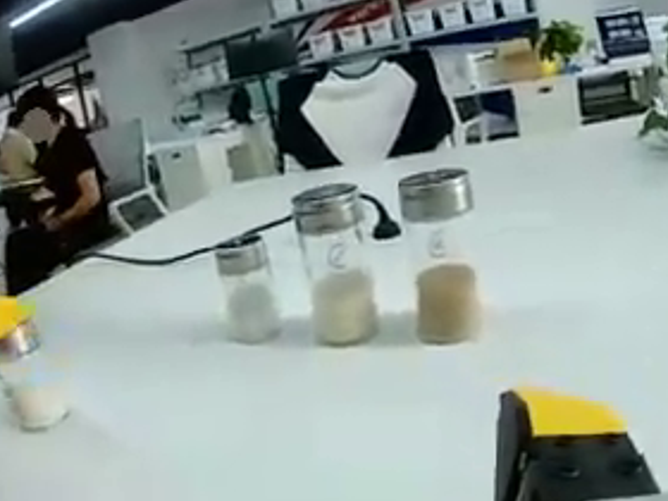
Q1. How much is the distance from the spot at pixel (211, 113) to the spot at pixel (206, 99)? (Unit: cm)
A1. 17.2 centimetres.

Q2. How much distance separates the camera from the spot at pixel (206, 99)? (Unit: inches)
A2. 208.2 inches.

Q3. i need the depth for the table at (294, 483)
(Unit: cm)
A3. 26.3 centimetres.

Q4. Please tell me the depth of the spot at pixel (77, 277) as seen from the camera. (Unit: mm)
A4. 721 millimetres.

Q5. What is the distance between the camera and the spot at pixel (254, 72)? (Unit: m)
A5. 3.773 metres.

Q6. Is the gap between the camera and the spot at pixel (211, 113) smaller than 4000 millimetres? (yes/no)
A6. No.

